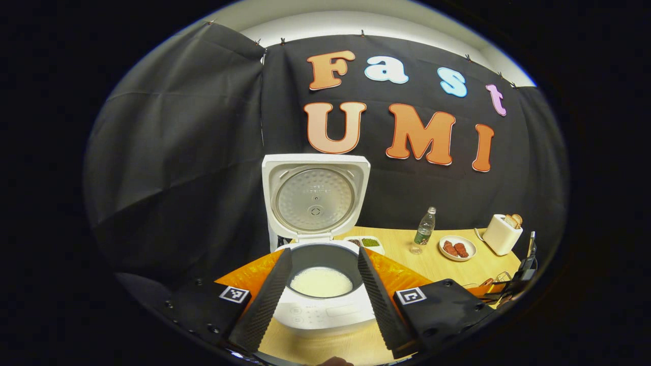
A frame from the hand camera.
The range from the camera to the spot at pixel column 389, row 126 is 694 mm.
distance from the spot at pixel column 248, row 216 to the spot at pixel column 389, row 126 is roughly 943 mm
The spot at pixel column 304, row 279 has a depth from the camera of 378 mm.
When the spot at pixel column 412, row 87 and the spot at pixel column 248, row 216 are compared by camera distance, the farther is the spot at pixel column 248, row 216.
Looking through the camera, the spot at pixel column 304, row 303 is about 212 mm away.
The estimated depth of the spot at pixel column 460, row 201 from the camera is 623 mm.
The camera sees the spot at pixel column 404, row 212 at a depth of 765 mm.
